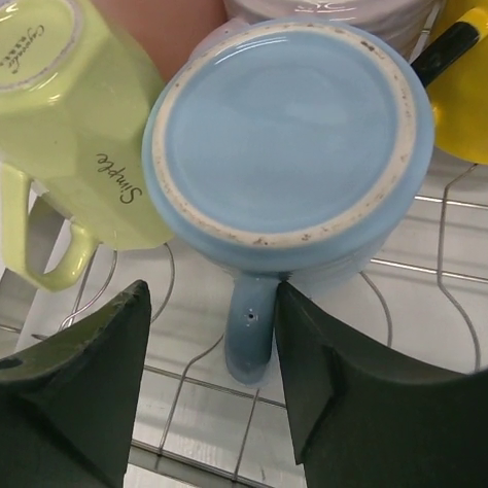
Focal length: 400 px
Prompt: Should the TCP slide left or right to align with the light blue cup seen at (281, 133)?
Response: Hmm, right.

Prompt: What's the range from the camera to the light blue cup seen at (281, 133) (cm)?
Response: Roughly 13.8cm.

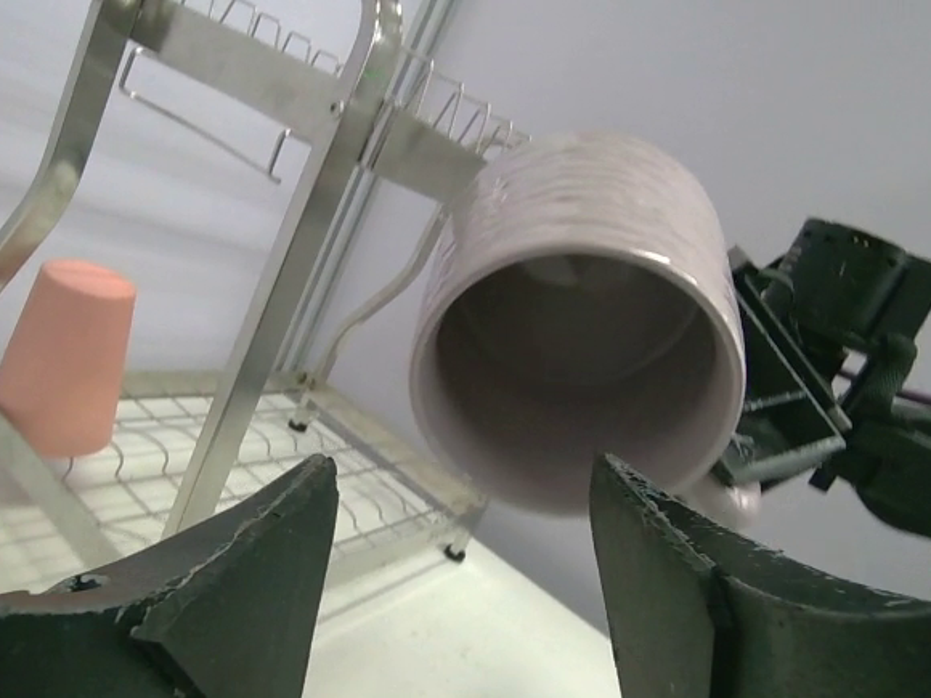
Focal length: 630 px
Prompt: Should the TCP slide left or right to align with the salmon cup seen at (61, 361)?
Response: Hmm, left.

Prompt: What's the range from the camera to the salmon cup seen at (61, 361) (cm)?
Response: Roughly 43.4cm.

